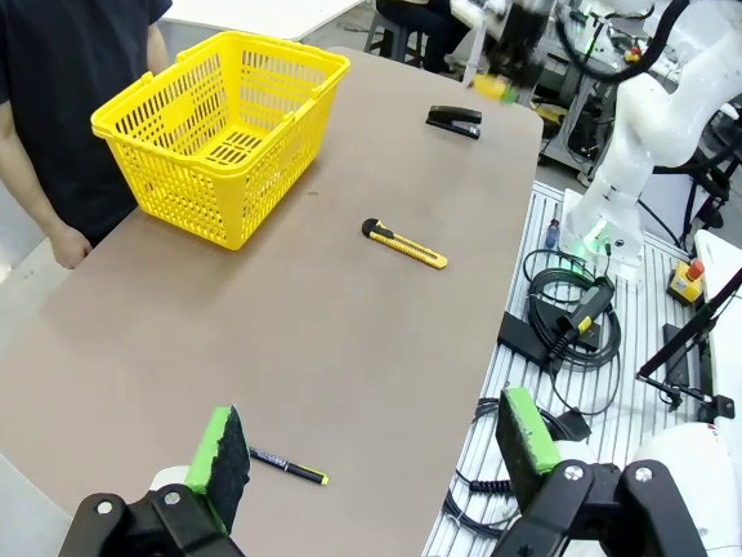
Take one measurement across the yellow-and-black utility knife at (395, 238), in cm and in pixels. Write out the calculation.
Physical size ~ 14.2 cm
Endpoints: (364, 224), (447, 263)
Size in the image = sqrt((447 - 364)**2 + (263 - 224)**2) = 92 px
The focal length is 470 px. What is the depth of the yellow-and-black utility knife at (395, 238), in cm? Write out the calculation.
Distance from the camera = focal length * physical size / size in the image = 470 * 14.2 / 92 = 72.5 cm
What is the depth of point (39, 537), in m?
1.024
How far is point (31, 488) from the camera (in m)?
1.115
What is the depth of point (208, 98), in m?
0.763
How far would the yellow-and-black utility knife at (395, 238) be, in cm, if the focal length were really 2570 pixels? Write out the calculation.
Distance from the camera = focal length * physical size / size in the image = 2570 * 14.2 / 92 = 396.7 cm
